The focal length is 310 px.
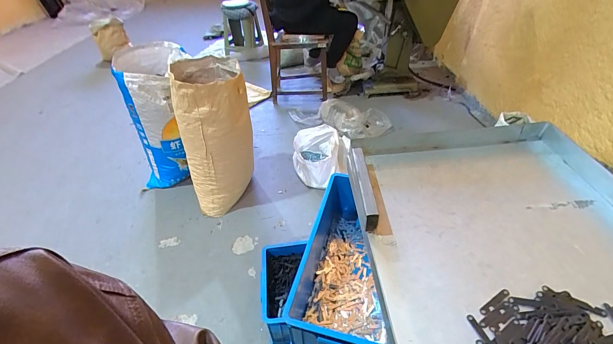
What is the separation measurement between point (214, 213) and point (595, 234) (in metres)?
1.471

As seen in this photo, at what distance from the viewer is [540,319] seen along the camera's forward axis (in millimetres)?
363

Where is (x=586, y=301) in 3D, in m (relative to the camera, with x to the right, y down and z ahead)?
(0.342, 0.158, 0.378)

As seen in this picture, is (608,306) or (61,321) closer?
(61,321)

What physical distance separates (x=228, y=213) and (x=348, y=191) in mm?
719

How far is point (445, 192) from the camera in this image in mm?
543

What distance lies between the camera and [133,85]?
1384mm

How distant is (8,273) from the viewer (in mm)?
159

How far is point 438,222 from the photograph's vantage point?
489mm

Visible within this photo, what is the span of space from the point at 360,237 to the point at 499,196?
71.7 cm

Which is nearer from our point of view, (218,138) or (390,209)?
(390,209)

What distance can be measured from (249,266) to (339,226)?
45.5 centimetres

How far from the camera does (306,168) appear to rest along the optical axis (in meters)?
1.777

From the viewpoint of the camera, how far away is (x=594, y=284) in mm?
394

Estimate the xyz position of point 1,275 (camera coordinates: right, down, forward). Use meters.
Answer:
(-0.155, 0.053, 0.157)

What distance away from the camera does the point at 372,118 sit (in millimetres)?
2270

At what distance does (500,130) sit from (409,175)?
245 mm

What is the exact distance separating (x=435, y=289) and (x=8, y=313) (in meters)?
0.413

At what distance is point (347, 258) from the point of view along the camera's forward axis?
1.139 metres

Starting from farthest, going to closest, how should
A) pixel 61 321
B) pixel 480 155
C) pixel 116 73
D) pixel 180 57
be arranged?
pixel 180 57
pixel 116 73
pixel 480 155
pixel 61 321

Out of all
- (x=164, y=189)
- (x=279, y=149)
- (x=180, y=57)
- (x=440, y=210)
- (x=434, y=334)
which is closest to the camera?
(x=434, y=334)

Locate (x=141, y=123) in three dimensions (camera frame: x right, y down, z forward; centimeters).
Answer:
(-82.4, -24.2, 154.3)
